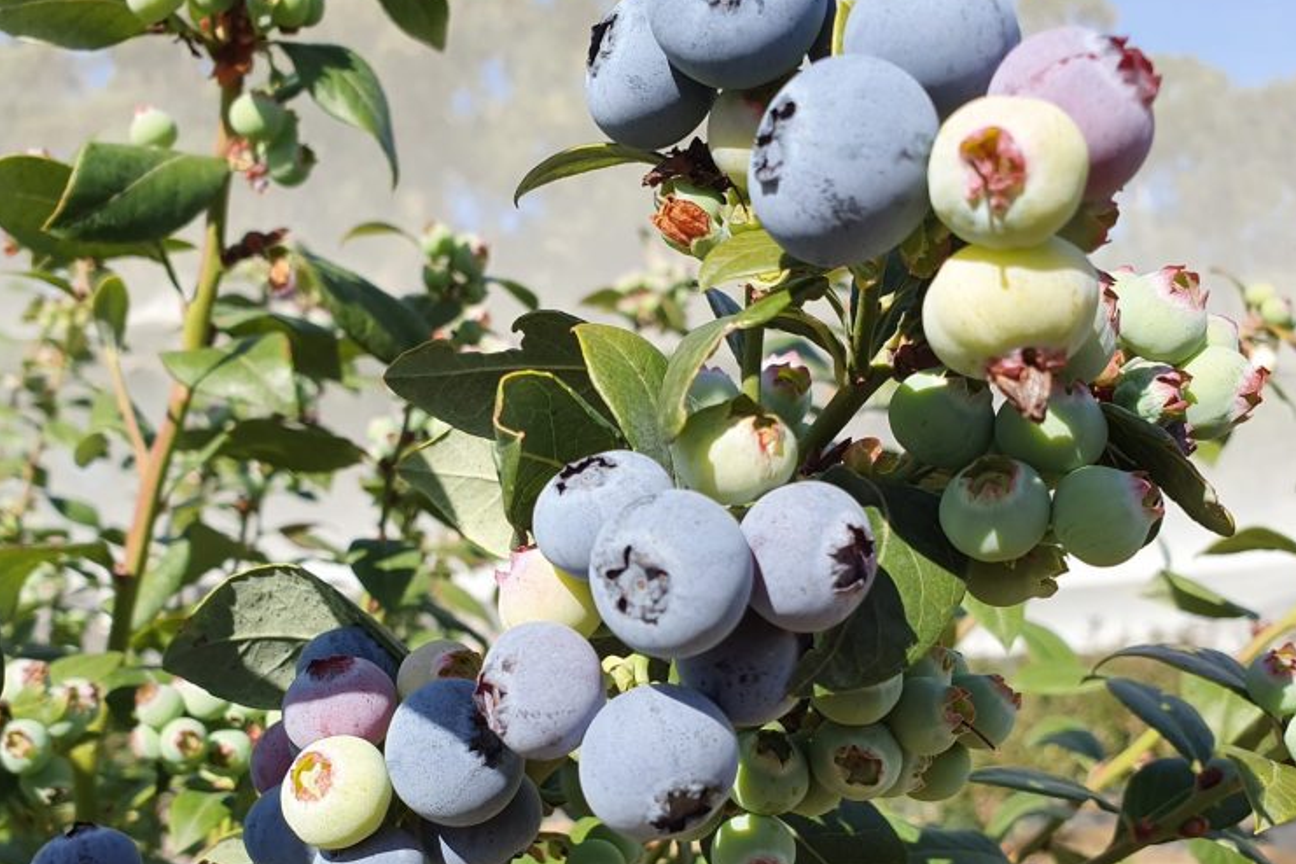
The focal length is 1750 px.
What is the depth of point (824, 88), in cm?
15.4
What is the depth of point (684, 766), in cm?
16.1
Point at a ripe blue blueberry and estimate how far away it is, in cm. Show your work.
Location: (843, 161)
Endpoints: (807, 259), (878, 60)
Apparent size = √((878 - 807)² + (259 - 60)²) = 211 px
Actual size ≈ 1.9 cm
Depth = focal length × actual size / apparent size = 1750 × 1.9 / 211 = 15.8 cm
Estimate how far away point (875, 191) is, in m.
0.153
